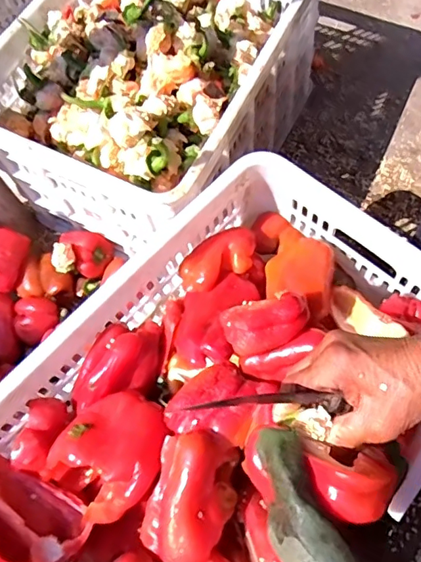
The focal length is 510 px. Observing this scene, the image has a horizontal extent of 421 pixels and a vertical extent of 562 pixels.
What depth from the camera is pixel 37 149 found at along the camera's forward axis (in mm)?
632

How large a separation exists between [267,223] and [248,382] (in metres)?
0.241

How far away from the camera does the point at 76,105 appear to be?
2.150ft

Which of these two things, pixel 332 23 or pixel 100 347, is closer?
pixel 100 347

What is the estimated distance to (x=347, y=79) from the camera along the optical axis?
98.9cm

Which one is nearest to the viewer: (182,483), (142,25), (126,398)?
(182,483)

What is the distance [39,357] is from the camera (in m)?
0.556

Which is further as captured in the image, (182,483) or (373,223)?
(373,223)

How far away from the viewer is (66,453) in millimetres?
511

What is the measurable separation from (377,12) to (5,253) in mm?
897

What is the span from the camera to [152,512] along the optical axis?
504mm

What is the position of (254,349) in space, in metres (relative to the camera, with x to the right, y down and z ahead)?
(0.044, 0.067, 0.508)

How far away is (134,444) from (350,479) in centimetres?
24.5

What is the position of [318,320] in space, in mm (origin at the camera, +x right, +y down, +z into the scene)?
(121, 44, 567)

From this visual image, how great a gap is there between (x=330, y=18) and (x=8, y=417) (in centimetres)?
97.1

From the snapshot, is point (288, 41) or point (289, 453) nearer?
point (289, 453)

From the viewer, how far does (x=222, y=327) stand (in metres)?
0.555

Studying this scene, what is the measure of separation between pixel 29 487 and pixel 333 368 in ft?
1.194

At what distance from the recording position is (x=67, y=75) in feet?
2.378

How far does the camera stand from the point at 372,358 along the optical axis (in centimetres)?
33.5

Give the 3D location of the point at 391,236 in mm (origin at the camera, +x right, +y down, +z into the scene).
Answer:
(201, -49, 549)

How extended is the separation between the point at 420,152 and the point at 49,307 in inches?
27.49

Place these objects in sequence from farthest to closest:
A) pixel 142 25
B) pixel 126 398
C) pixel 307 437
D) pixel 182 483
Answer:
pixel 142 25 → pixel 126 398 → pixel 182 483 → pixel 307 437
